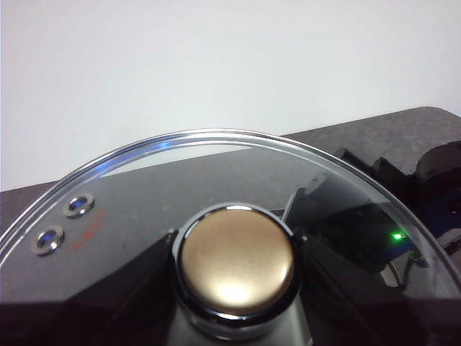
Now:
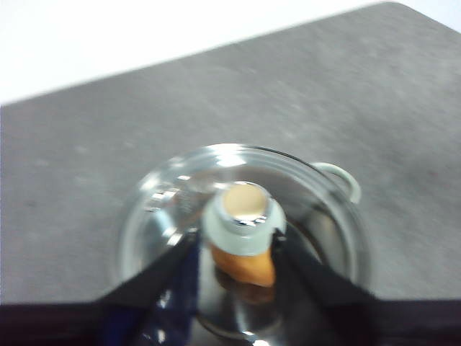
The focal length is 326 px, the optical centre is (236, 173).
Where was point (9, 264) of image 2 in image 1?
hidden
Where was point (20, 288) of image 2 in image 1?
hidden
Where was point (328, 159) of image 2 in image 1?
hidden
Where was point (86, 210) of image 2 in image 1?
hidden
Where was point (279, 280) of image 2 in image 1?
on the gripper
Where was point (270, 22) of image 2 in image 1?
[323, 120]
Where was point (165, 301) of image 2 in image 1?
on the gripper
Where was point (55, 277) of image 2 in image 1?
hidden
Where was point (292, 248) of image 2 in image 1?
on the gripper
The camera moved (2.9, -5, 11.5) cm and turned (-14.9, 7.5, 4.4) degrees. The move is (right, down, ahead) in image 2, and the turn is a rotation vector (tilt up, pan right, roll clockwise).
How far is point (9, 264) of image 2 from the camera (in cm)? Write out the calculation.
In image 1: hidden, so can't triangulate
Depth by eye ≈ 45.2 cm
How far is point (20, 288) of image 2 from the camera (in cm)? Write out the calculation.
In image 1: hidden, so can't triangulate
Depth by eye ≈ 42.9 cm
